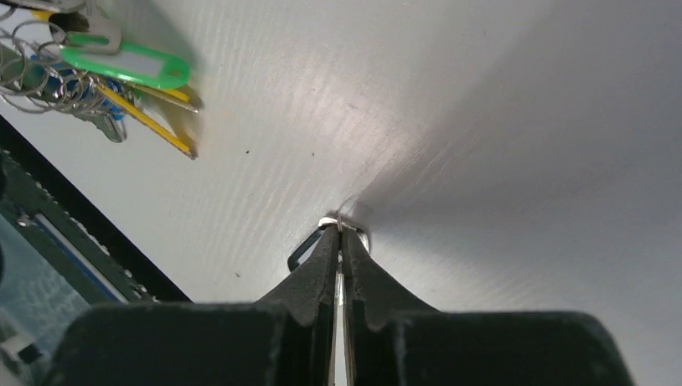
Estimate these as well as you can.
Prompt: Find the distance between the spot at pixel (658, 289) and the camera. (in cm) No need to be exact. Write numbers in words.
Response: eleven centimetres

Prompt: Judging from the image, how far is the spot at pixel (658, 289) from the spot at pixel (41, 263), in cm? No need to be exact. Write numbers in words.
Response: fifty-one centimetres

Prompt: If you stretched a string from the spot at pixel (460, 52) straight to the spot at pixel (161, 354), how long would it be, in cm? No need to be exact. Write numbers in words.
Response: eleven centimetres

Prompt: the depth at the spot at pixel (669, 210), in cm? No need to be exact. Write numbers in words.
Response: ten centimetres

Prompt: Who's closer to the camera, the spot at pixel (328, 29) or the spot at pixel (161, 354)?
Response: the spot at pixel (161, 354)

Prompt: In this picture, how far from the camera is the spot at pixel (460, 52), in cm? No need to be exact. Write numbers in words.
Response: ten centimetres

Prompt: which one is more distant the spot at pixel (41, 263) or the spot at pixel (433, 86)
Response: the spot at pixel (41, 263)

